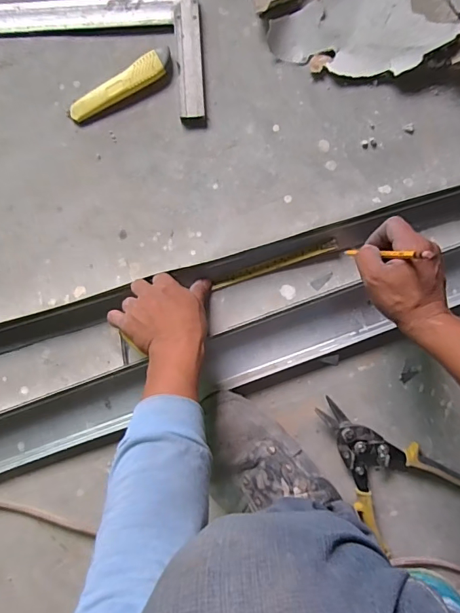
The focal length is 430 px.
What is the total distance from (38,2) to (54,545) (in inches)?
29.22

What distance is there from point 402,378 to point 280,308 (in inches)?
7.58

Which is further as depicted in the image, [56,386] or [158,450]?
[56,386]

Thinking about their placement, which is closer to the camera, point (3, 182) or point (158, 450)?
point (158, 450)

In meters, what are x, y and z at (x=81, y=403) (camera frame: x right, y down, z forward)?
(-0.210, 0.138, 0.610)

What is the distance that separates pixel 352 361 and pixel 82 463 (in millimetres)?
411

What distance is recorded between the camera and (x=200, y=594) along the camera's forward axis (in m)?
0.172

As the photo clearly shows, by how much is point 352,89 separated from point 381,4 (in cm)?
10.1

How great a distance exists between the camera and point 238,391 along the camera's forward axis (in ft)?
1.932

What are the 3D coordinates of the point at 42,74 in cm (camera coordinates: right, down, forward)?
(-25.4, -31.5, 58.4)

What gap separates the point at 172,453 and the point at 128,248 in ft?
1.033

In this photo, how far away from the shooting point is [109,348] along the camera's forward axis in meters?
0.589

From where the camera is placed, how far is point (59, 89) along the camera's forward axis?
0.584 metres

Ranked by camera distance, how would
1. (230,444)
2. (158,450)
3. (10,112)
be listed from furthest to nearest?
(10,112) → (230,444) → (158,450)

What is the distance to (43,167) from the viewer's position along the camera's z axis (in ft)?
1.916

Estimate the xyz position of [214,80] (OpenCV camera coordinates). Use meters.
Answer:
(-0.021, -0.304, 0.579)

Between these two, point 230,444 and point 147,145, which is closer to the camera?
point 230,444

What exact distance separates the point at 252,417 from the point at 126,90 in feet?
1.509

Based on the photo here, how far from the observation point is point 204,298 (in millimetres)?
566

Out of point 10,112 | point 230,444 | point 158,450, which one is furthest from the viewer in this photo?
point 10,112

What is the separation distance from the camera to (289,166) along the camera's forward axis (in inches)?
22.91

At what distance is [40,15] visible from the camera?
576 mm

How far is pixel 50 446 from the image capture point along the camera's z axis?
2.024ft
